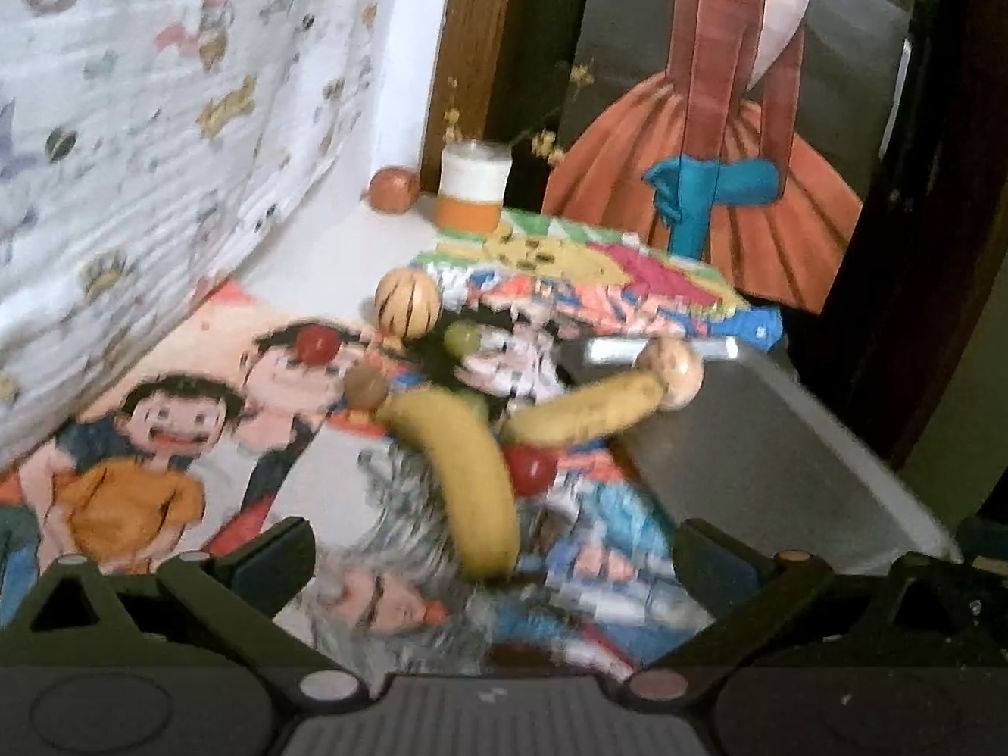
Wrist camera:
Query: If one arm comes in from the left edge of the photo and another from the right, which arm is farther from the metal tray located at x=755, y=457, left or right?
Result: Left.
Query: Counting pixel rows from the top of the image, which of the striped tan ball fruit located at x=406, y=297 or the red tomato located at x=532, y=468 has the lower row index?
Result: The striped tan ball fruit.
